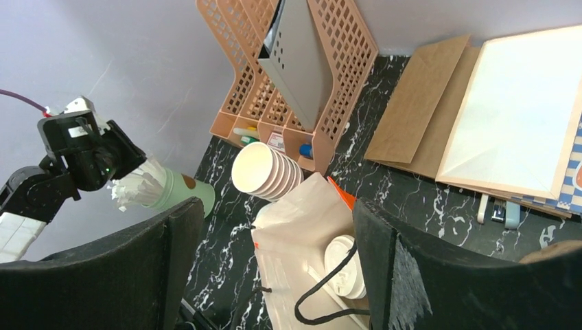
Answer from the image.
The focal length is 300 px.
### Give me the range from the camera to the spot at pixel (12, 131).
604 mm from the camera.

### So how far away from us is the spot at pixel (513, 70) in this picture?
Its depth is about 464 mm.

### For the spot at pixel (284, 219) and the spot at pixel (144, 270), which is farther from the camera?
The spot at pixel (284, 219), it's more distant.

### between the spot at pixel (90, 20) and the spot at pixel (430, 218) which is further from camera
It's the spot at pixel (90, 20).

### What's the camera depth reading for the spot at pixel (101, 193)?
I'd say 757 mm.

